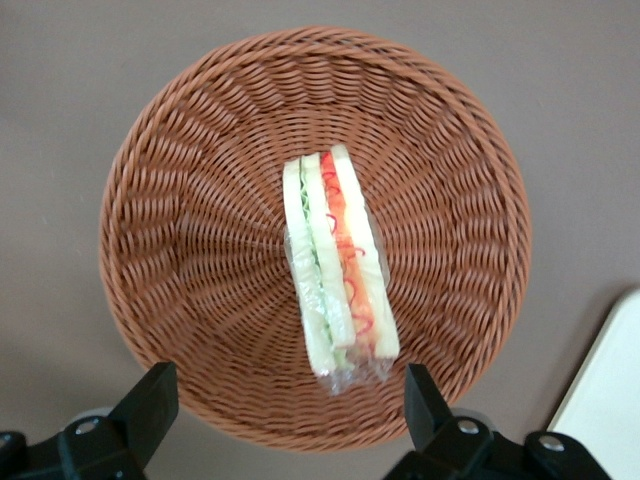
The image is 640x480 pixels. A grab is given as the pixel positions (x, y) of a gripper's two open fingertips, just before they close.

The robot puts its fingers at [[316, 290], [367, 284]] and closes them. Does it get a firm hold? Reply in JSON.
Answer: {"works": false, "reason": "too_narrow"}

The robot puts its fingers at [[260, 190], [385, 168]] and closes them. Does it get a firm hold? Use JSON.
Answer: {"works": false, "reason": "off_balance"}

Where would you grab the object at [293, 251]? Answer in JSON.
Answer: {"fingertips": [[272, 300], [412, 274]]}

